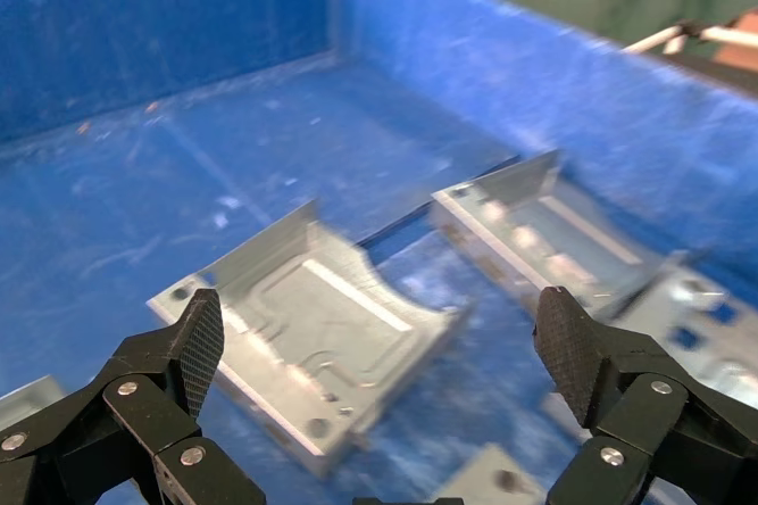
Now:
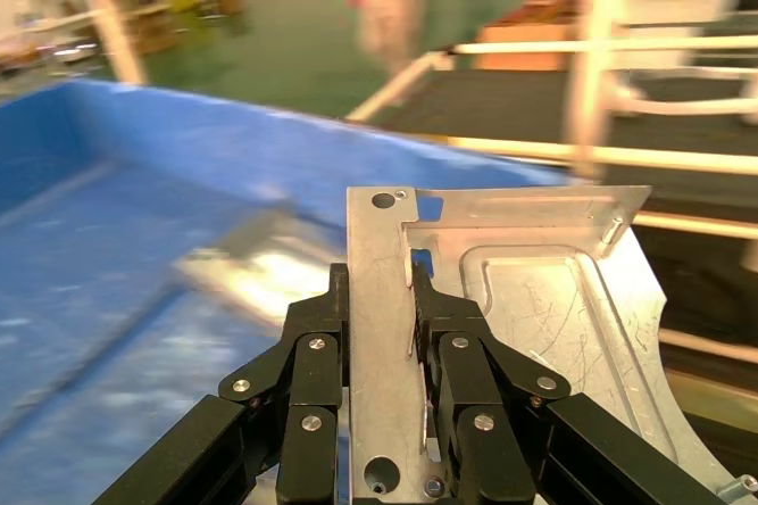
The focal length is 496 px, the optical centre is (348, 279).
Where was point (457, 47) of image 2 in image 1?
[702, 28]
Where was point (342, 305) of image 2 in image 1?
moved
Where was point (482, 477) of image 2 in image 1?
on the gripper
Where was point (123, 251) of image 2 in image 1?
[352, 159]
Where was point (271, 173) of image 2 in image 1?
[546, 116]
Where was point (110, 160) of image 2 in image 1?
[342, 53]
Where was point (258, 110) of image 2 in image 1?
[569, 33]
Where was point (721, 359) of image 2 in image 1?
out of view
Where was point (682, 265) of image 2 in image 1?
out of view
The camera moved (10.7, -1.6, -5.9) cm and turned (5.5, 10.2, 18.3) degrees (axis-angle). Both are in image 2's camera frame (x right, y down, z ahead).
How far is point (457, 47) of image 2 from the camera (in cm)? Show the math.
Match in image 1: (702, 28)
Lens distortion: small
Without the rotation = (702, 28) rotated by (-5.5, -10.2, -18.3) degrees = (497, 31)
Parallax in x = 497 − 457 = 40 px
Pixels from centre = 497 − 348 = 149 px
Depth = (focal length × move right − pixels from centre × move ahead) ÷ parallax = (496 × 10.7 − 149 × (-5.9)) ÷ 40 = (5307.2 − (-879.1)) ÷ 40 = 6186.3 ÷ 40 = 154.7 cm
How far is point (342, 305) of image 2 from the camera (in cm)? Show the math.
Match in image 1: it moved, so can't triangulate
Depth by eye ≈ 14.2 cm
